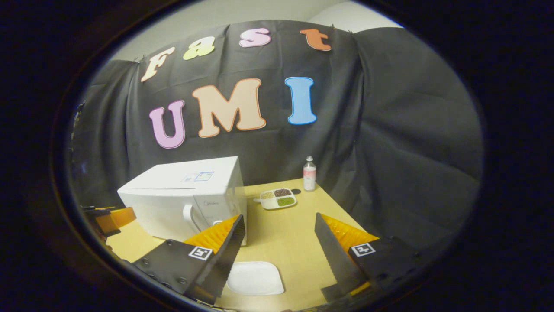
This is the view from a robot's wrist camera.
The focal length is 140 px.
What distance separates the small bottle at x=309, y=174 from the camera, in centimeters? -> about 60.9 cm
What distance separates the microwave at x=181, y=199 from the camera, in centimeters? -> about 25.4 cm
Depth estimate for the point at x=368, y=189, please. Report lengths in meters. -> about 0.722 m
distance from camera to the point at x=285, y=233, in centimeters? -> about 40.0 cm
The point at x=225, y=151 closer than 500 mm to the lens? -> no
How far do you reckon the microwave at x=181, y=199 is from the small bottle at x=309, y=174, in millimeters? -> about 515 mm
